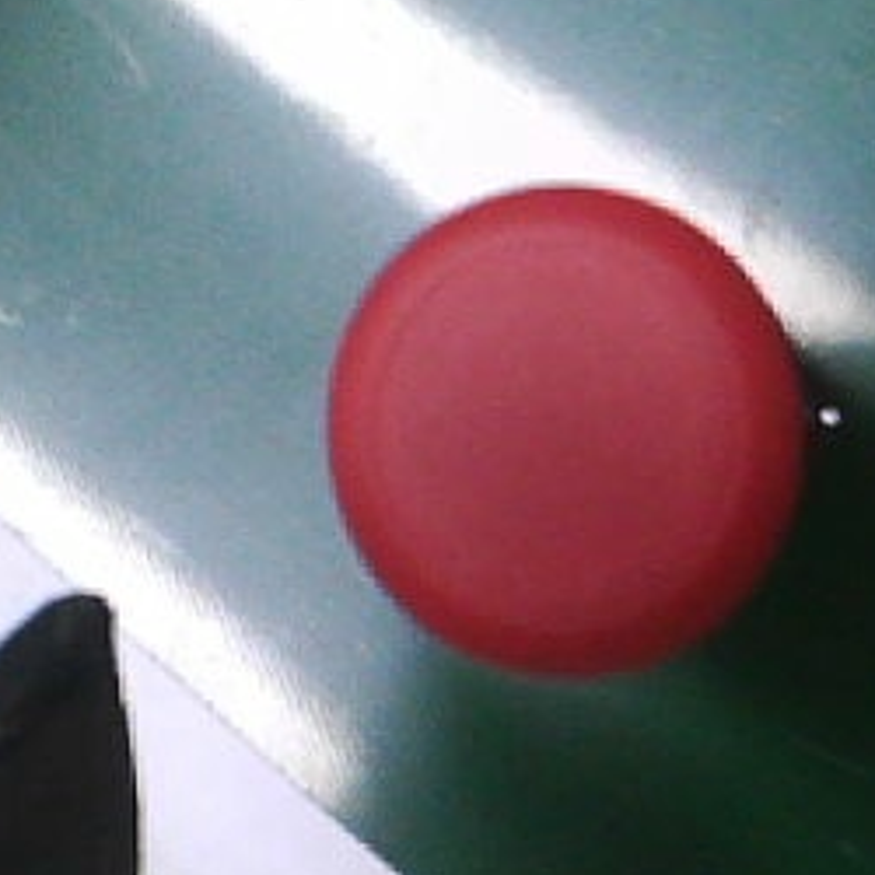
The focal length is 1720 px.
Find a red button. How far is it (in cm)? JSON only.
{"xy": [565, 393], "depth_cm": 13.3}
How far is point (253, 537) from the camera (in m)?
0.211
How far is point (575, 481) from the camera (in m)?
0.132
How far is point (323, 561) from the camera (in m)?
0.210
